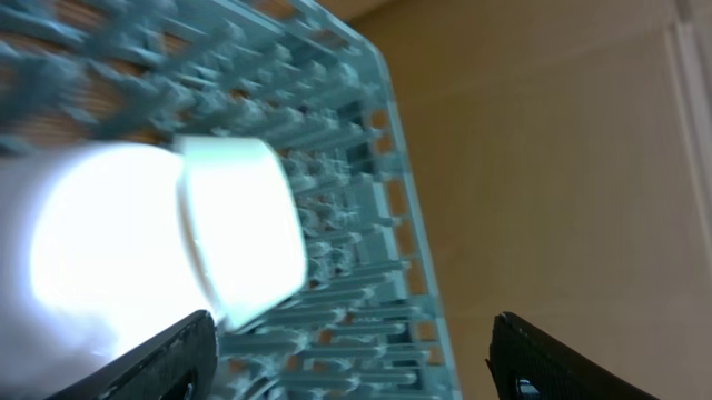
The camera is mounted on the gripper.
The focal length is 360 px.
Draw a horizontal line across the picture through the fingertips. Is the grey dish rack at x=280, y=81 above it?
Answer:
Yes.
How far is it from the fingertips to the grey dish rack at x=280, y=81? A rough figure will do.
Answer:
Close to 0.33 meters.
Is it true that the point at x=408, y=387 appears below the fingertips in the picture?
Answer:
Yes.
